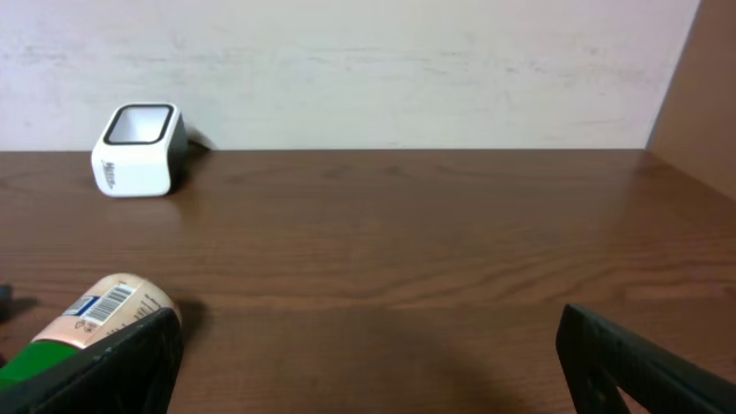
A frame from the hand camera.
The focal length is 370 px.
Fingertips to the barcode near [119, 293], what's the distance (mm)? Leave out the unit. 212
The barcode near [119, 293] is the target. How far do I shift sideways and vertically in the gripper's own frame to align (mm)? left: 157 and down: 78
